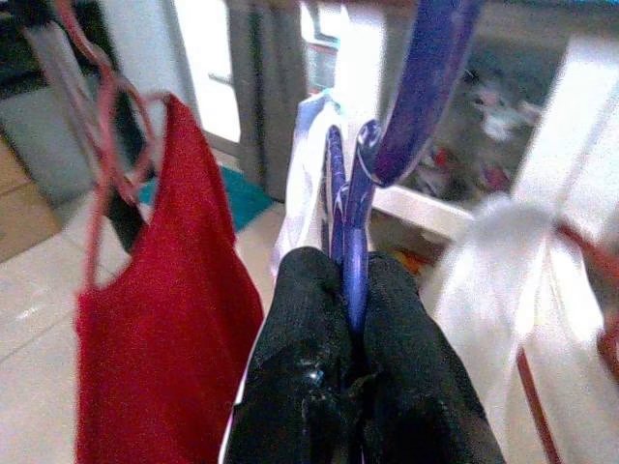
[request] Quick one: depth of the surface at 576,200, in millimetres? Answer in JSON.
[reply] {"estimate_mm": 529}
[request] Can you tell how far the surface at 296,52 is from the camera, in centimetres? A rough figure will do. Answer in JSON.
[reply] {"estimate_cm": 101}
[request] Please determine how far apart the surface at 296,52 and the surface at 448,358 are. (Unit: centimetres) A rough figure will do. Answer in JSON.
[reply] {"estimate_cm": 106}
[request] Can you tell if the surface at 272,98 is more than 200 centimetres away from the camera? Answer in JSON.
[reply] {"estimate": false}
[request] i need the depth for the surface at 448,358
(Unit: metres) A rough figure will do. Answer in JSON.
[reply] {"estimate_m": 0.06}
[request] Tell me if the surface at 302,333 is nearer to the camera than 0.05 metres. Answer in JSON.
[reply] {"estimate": false}
